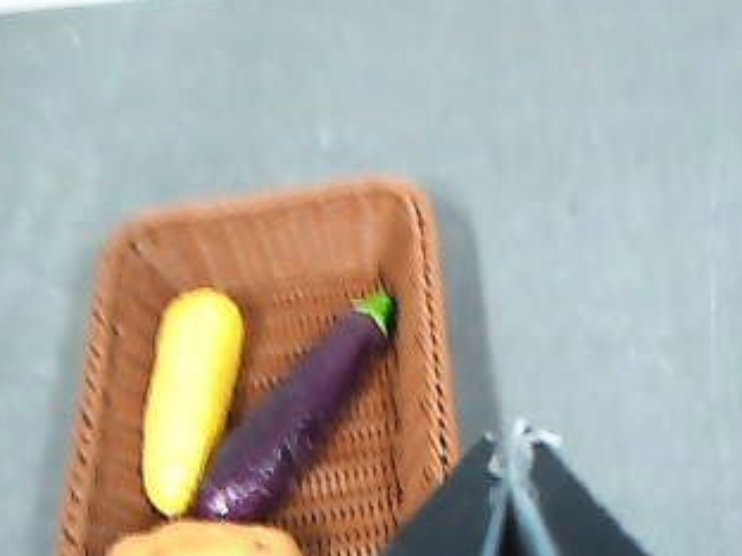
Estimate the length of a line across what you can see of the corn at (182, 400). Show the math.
Actual size ≈ 4.4 cm
Edge pixels: (145, 394), (229, 409)
Apparent size = √((229 - 145)² + (409 - 394)²) = 85 px
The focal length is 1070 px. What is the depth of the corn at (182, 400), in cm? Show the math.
Distance = focal length · actual size / apparent size = 1070 · 4.4 / 85 = 55.4 cm
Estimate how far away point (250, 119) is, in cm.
76.9
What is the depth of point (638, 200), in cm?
70.5
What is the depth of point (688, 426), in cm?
59.7
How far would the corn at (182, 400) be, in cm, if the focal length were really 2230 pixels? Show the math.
Distance = focal length · actual size / apparent size = 2230 · 4.4 / 85 = 115.4 cm
